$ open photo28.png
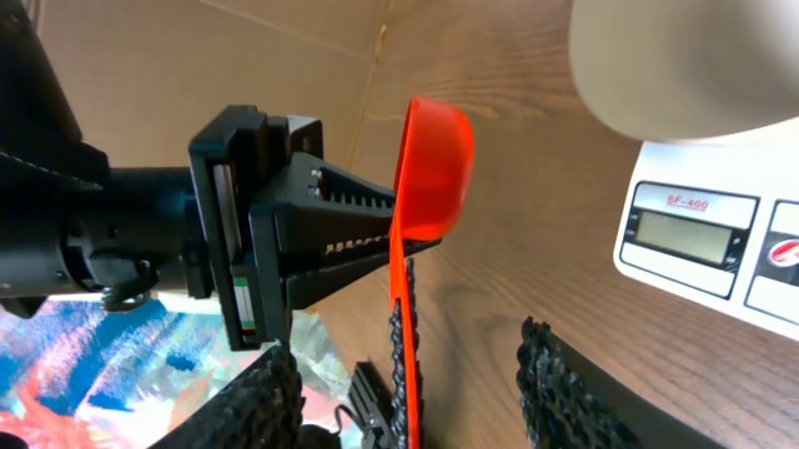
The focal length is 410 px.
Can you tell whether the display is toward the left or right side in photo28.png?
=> right
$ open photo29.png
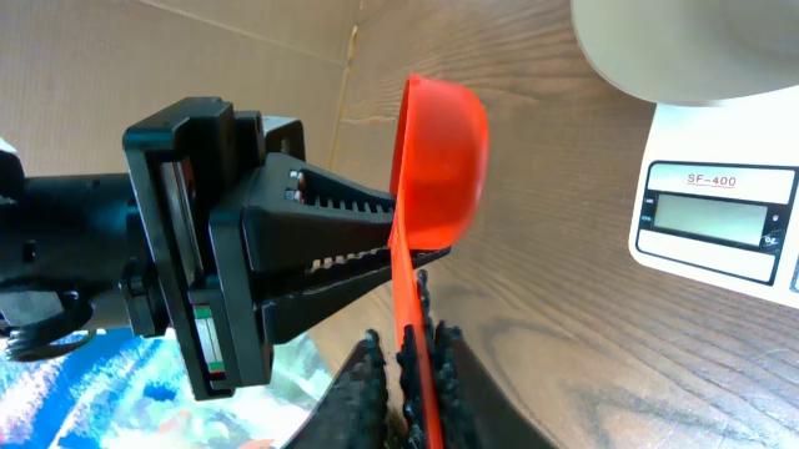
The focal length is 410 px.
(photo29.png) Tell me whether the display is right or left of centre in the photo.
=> right
